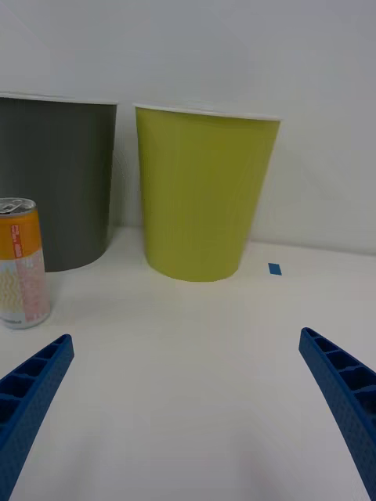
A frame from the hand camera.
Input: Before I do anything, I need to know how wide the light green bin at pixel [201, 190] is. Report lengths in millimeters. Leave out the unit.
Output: 166
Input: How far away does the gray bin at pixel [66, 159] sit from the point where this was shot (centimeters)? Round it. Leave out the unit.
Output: 38
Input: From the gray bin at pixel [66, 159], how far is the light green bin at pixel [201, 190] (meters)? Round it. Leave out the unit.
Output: 0.17
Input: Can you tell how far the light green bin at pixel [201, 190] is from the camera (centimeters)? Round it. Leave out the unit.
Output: 39
